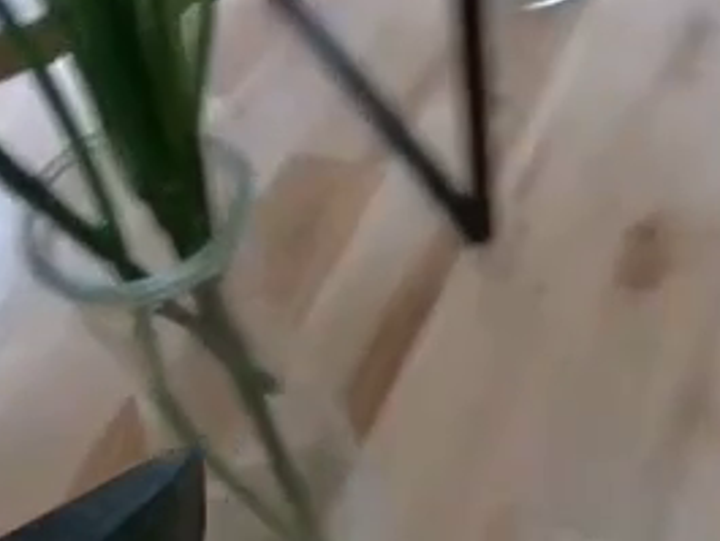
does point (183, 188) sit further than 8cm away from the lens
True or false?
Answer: true
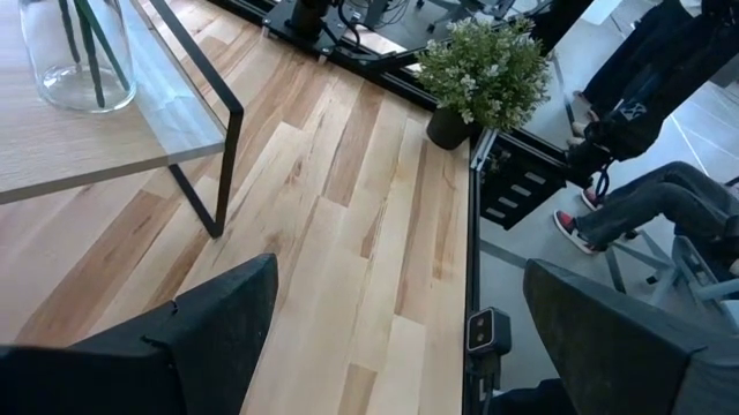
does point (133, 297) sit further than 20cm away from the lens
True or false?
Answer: true
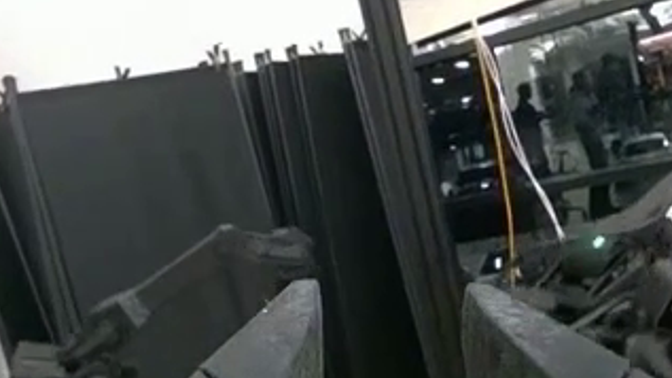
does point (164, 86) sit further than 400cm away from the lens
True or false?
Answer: false
